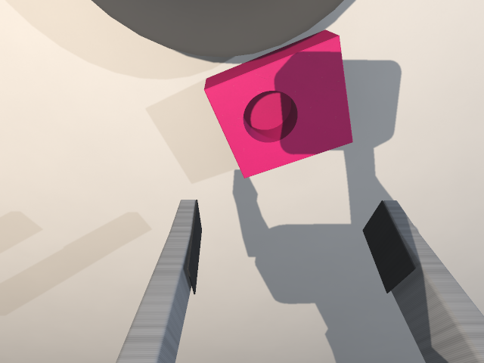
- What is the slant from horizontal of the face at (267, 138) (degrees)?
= 89
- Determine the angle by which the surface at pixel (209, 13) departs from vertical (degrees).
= 63
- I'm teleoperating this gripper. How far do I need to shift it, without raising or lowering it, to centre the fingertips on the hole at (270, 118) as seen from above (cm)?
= 2.3
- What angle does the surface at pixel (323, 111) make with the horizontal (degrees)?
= 0
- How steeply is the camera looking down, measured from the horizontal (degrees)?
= 53
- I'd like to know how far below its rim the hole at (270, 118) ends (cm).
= 1.7
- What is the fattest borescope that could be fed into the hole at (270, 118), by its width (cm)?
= 3.1
